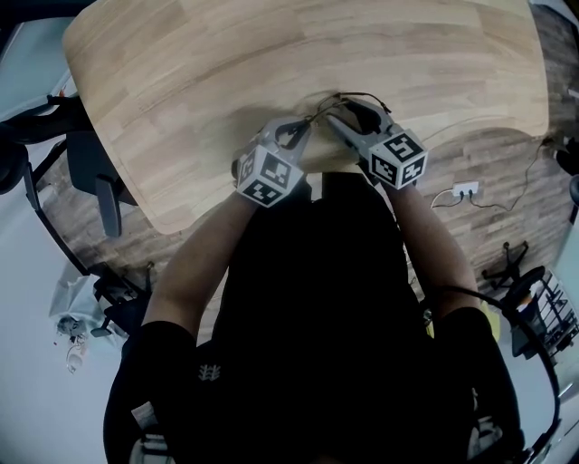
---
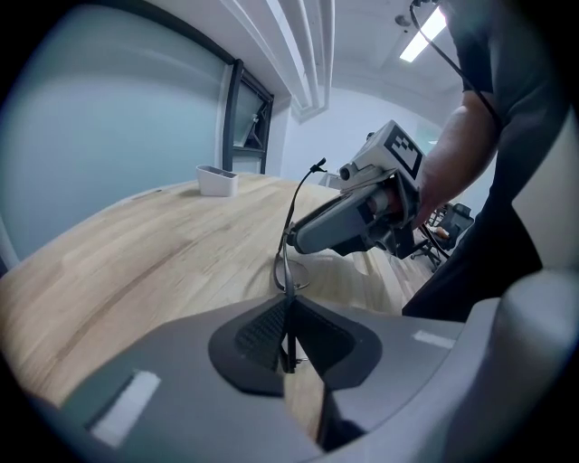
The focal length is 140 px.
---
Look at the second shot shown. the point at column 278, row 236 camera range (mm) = 258
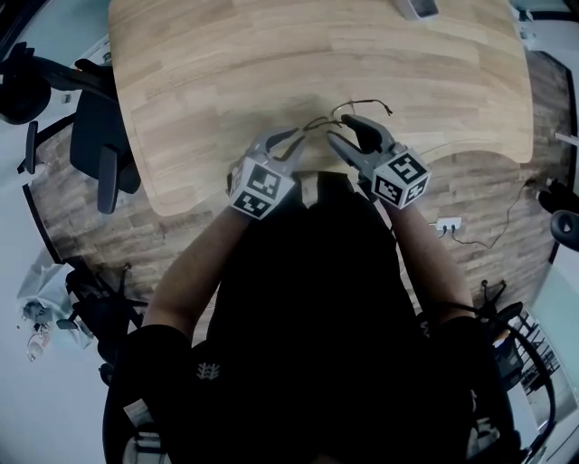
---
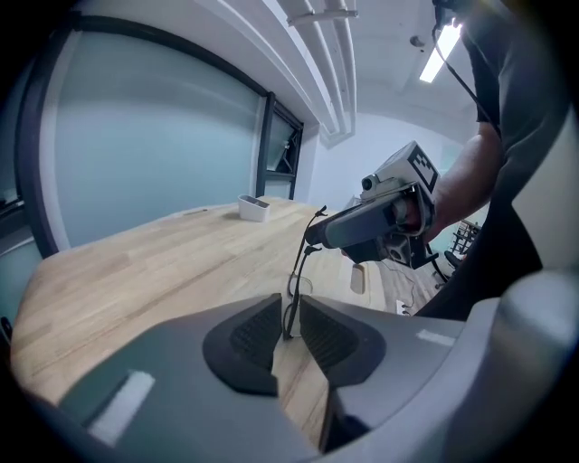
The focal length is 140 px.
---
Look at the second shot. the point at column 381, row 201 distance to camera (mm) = 118
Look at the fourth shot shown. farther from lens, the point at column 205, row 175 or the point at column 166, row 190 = point at column 205, row 175
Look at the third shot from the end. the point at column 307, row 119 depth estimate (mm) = 2640
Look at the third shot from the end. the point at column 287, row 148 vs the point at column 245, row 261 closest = point at column 245, row 261
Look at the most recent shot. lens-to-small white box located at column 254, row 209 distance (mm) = 543
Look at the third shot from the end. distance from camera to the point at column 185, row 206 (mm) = 310
